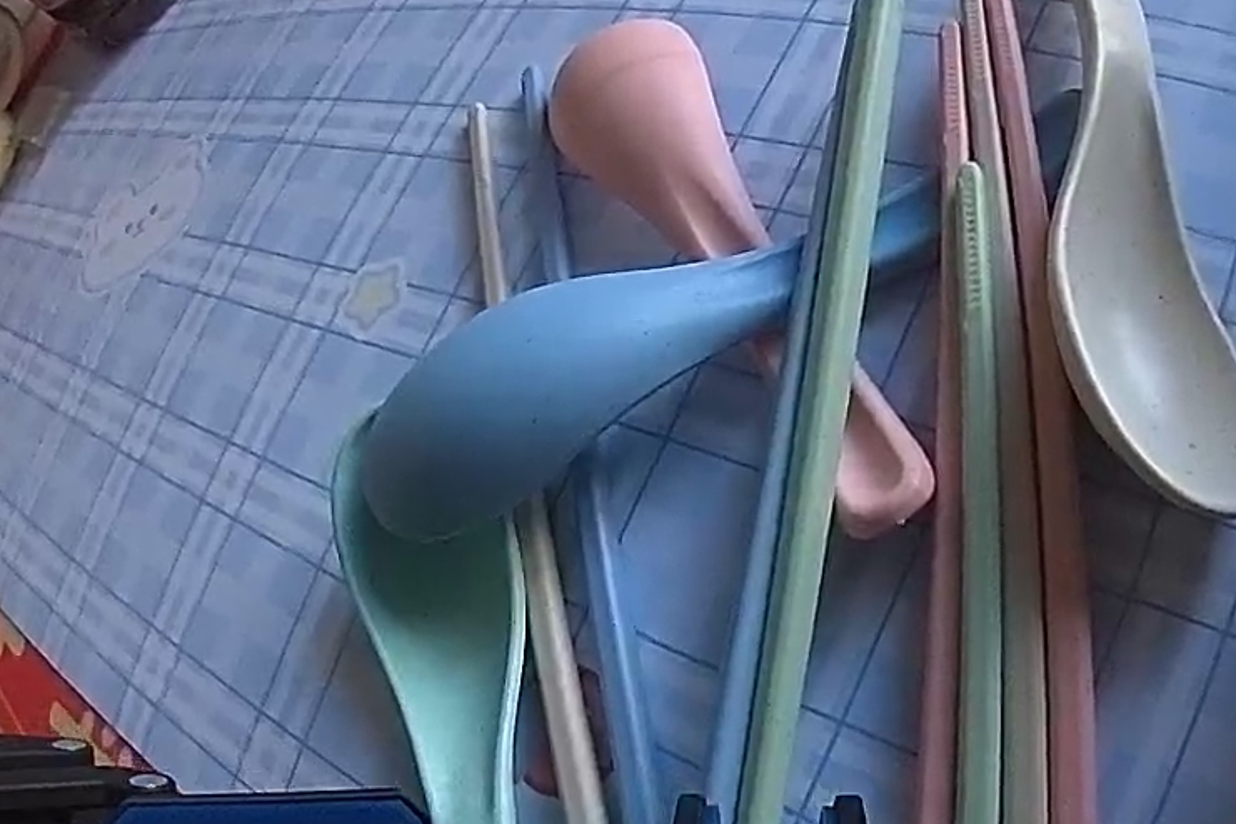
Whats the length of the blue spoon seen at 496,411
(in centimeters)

7

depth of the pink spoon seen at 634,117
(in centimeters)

19

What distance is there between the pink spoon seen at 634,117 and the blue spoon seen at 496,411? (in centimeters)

7

